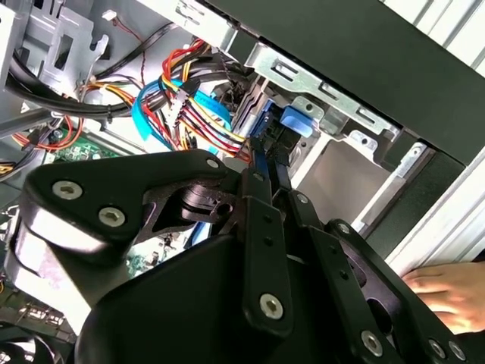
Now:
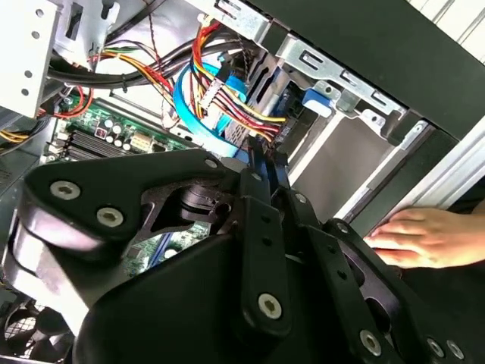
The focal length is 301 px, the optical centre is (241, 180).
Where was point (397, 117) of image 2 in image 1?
[390, 139]
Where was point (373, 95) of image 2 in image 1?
[359, 111]
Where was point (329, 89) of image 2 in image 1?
[310, 107]
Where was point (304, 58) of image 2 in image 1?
[277, 67]
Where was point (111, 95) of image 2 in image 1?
[101, 129]
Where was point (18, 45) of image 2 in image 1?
out of view
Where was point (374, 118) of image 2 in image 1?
[364, 141]
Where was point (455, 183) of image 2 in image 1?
[475, 234]
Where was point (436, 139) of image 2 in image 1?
[438, 164]
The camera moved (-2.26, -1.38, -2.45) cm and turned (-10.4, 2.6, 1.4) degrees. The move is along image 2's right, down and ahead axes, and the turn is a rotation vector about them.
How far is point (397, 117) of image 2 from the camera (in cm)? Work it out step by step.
Same point in image 1: (390, 139)
Lens distortion: small
Without the rotation = (390, 139) rotated by (10.4, -2.6, -1.4) degrees = (378, 79)
Disparity in y = 79 - 117 = -38 px
Pixels from centre = 79 - 180 = -101 px
Depth = (focal length * move down - pixels from centre * move ahead) / disparity = (301 * (-1.38) - (-101) * (-2.45)) / (-38) = (-415.38 - 247.45) / (-38) = -662.83 / (-38) = 17.4 cm
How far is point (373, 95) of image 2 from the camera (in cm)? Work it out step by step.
Same point in image 1: (359, 111)
Lens distortion: small
Without the rotation = (359, 111) rotated by (10.4, -2.6, -1.4) degrees = (348, 49)
Disparity in y = 49 - 95 = -46 px
Pixels from centre = 49 - 180 = -131 px
Depth = (focal length * move down - pixels from centre * move ahead) / disparity = (301 * (-1.38) - (-131) * (-2.45)) / (-46) = (-415.38 - 320.95) / (-46) = -736.33 / (-46) = 16.0 cm
